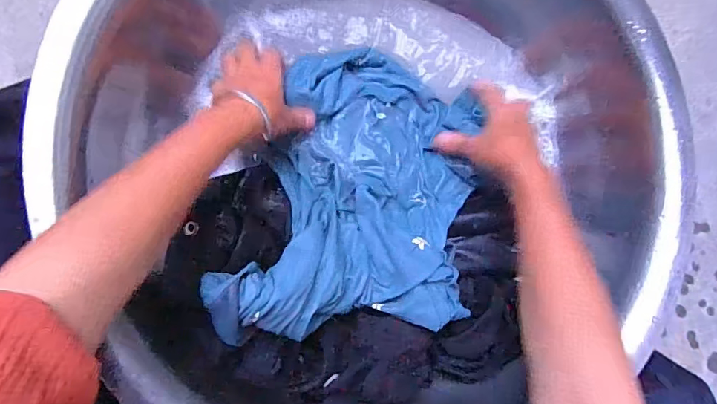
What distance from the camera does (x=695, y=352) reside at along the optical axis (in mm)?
793

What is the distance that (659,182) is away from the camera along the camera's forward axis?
1.436ft

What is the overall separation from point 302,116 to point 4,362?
330 millimetres

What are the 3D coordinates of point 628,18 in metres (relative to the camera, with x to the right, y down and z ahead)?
(0.256, -0.173, 0.436)

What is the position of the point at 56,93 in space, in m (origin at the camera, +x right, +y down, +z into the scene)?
(-0.225, -0.081, 0.342)

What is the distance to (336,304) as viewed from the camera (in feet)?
1.393

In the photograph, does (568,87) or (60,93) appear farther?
(568,87)

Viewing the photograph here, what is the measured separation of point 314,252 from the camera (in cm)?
41.6

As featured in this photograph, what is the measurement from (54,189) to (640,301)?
0.503 metres

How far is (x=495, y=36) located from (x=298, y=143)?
0.890ft

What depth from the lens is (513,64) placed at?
0.537 m

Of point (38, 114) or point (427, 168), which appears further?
point (427, 168)

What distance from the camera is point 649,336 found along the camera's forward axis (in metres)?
0.413

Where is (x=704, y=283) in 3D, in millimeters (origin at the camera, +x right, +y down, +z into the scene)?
(611, 144, 813)

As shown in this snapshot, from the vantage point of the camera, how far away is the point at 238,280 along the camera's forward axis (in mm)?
385

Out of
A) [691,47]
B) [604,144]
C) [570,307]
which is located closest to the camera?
[570,307]

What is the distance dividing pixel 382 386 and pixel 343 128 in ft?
0.871

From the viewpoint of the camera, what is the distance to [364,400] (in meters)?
0.426

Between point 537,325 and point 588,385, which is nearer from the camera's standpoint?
point 588,385

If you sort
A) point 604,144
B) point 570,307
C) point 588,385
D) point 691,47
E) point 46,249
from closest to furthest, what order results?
point 46,249 < point 588,385 < point 570,307 < point 604,144 < point 691,47

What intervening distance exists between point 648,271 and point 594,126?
167mm

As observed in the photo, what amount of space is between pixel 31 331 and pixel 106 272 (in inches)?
1.99

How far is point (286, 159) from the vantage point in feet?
1.576
